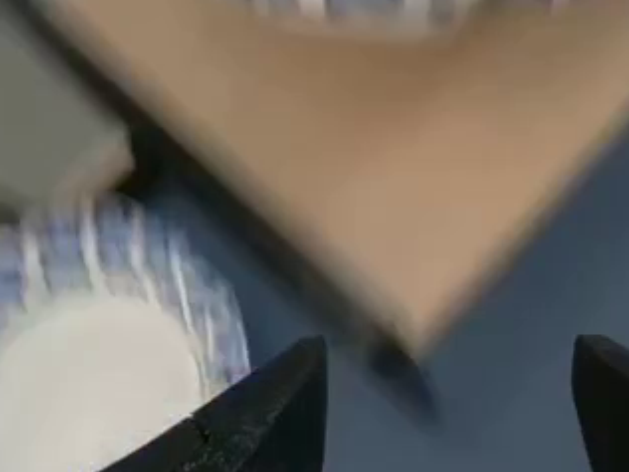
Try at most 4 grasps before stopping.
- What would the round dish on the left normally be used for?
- Holding or serving food.
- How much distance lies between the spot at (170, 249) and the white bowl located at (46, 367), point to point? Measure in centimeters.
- 10.5 cm
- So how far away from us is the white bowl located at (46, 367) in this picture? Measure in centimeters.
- 37.3 cm
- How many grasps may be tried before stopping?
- At most 4 grasps.
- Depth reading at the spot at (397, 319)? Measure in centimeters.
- 19.3 cm
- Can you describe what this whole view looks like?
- The view is blurry and shows the corner of a flat tan surface over a dark blue-grey background. A round white dish with a blue-and-white rim sits at the left, and part of a similar rim shows at the top. Dark gripper fingers poke in at the bottom.
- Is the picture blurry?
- Yes, most of it is out of focus.
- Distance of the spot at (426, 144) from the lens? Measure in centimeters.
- 21.1 cm
